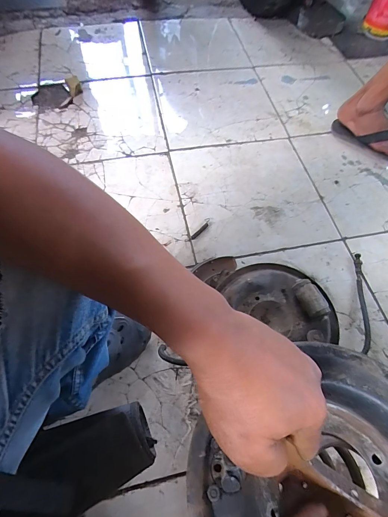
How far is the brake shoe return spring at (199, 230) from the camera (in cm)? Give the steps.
Opposite edges: (209, 220), (191, 240)
Real span ≈ 7.1 cm
Span in pixels = √((209 − 191)² + (240 − 220)²) = 27 px
Focal length ≈ 290 px
Depth = focal length × real span ÷ span in pixels = 290 × 7.1 ÷ 27 = 76.3 cm
